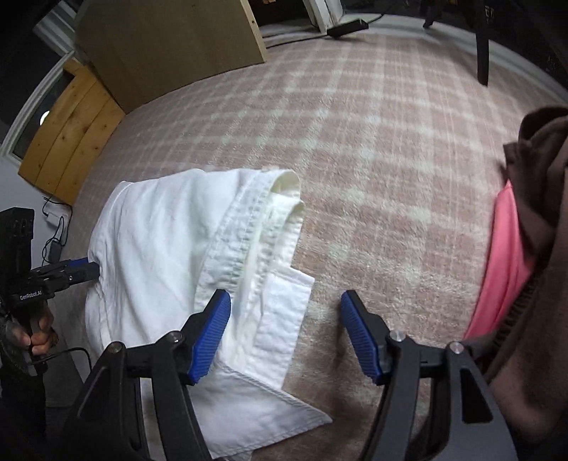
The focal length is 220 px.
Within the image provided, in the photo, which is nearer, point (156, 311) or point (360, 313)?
point (360, 313)

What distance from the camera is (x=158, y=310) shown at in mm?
133

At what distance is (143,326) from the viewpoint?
0.127 metres

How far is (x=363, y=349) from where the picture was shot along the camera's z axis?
0.263 ft

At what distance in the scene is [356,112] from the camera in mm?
187

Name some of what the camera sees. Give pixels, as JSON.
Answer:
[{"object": "cardboard panel", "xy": [167, 46]}]

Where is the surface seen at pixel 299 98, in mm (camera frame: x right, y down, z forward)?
(18, -162, 223)

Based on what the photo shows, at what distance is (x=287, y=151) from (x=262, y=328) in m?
0.156

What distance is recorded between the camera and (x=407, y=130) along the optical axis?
0.529 ft

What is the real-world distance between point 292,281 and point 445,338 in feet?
0.380

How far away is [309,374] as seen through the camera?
12.8 cm

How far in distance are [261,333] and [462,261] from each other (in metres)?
0.148

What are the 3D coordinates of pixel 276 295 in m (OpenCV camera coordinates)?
(-0.005, 0.041, 0.139)

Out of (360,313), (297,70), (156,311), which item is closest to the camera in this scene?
(360,313)

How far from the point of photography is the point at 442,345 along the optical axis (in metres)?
0.102

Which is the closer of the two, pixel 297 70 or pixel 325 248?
pixel 325 248

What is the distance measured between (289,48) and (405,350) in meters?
0.453

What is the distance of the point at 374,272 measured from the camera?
0.137 m
